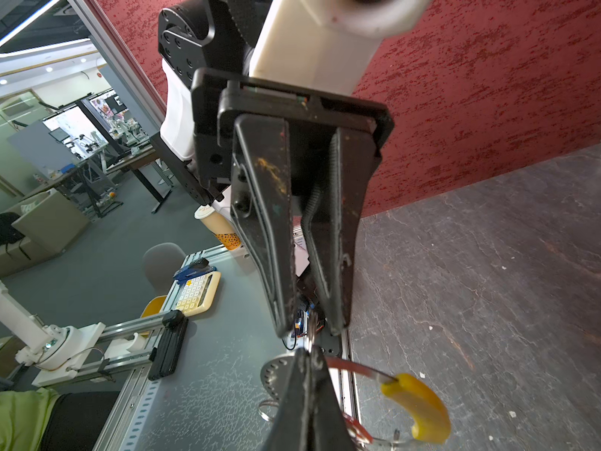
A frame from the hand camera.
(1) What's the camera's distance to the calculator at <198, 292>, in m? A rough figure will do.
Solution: That's 0.76 m.
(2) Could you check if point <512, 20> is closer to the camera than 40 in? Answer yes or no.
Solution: yes
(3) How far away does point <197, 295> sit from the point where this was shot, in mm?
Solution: 750 mm or so.
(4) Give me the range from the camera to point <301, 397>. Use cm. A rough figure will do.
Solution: That's 7 cm.
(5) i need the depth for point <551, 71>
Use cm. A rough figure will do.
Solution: I'd say 54 cm.
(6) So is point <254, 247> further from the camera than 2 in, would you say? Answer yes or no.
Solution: yes
